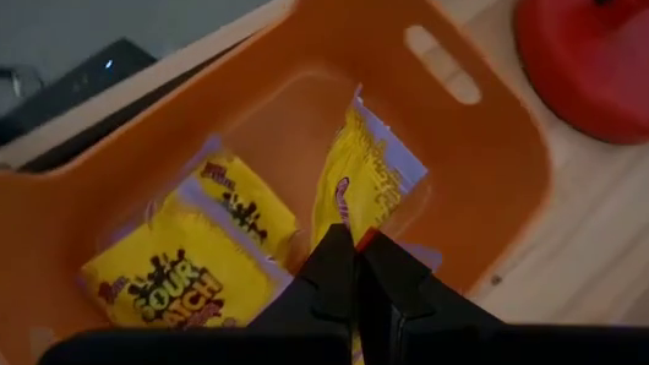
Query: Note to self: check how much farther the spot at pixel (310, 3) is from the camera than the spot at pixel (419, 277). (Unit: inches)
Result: By about 4.4 inches.
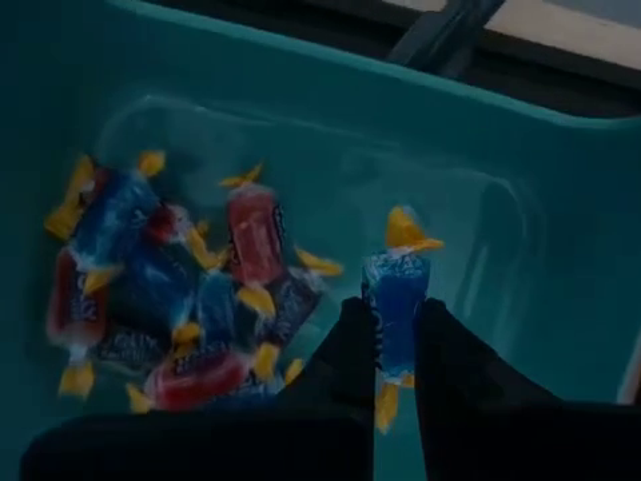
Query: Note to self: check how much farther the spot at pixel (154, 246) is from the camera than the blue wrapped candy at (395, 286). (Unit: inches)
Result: By about 2.0 inches.
